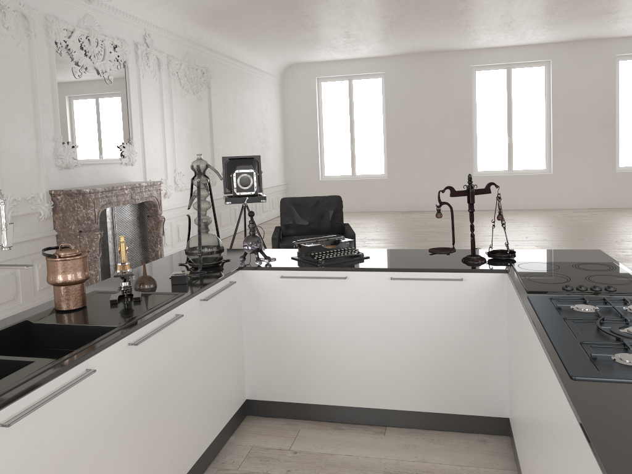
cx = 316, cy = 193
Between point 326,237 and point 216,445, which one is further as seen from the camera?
point 326,237

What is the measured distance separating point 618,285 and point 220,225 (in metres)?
8.28

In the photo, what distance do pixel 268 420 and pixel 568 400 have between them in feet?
6.99

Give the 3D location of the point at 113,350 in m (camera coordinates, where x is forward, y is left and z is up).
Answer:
(1.94, 0.72, -0.56)

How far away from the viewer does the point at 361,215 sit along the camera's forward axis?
13.0 meters

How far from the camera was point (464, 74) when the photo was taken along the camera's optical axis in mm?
13023

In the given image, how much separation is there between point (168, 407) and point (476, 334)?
1.57m

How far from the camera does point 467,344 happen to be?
9.39 ft

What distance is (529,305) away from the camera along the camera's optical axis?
7.05ft

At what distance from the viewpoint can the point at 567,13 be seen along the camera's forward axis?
31.9 ft

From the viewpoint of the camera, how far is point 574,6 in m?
9.23

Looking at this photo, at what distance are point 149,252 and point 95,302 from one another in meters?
4.78

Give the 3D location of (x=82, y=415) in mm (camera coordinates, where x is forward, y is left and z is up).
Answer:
(1775, 760, -721)

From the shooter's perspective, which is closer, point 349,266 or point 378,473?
point 378,473

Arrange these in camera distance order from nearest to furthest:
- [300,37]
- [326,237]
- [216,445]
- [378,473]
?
[378,473], [216,445], [326,237], [300,37]

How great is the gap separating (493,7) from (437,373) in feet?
25.3

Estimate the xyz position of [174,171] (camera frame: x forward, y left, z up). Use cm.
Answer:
(841, 218, 34)

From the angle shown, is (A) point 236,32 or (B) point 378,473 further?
(A) point 236,32

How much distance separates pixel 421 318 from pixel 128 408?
5.05ft

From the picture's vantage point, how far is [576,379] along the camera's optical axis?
1.45 m

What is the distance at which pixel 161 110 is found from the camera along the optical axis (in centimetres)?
807

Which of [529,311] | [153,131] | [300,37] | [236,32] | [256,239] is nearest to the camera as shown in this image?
[529,311]

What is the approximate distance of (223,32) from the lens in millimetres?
9813
